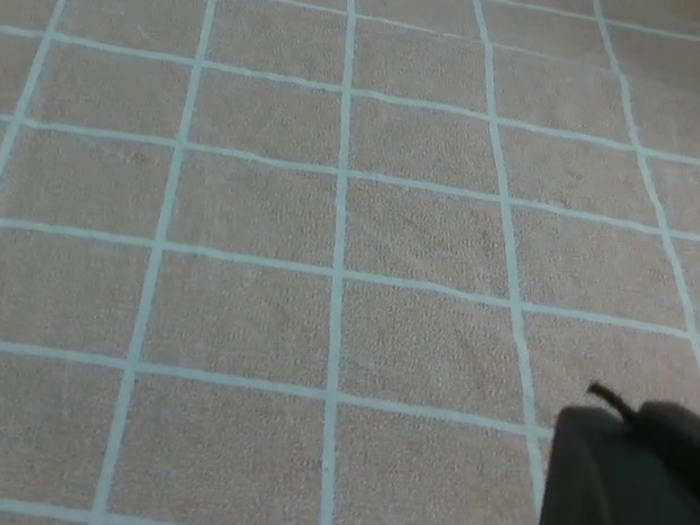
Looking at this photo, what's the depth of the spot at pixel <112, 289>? About 0.253 metres from the camera.
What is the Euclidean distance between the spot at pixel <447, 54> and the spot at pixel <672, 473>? Looks like 0.273 metres.
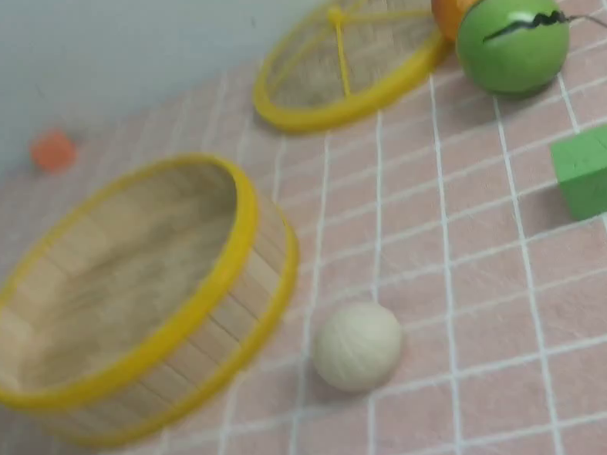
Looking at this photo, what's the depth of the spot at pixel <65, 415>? About 0.446 metres from the camera.
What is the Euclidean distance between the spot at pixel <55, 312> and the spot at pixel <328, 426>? Looks like 0.261 metres.
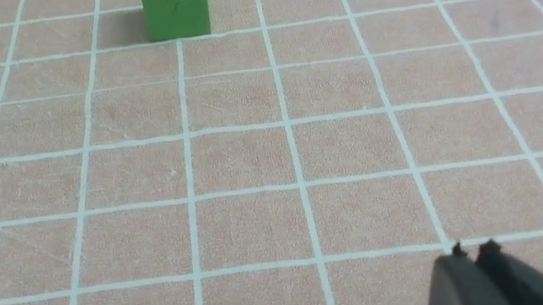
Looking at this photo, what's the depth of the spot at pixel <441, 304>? About 0.101 metres from the camera.
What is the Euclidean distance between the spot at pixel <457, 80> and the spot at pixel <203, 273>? Looks like 0.159 metres.
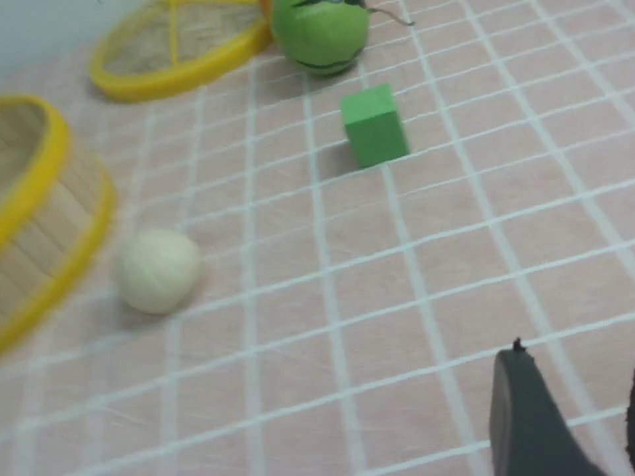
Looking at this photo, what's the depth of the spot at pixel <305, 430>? About 0.272 metres from the camera.
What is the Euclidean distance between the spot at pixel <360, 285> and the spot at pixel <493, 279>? Looks like 0.070 metres.
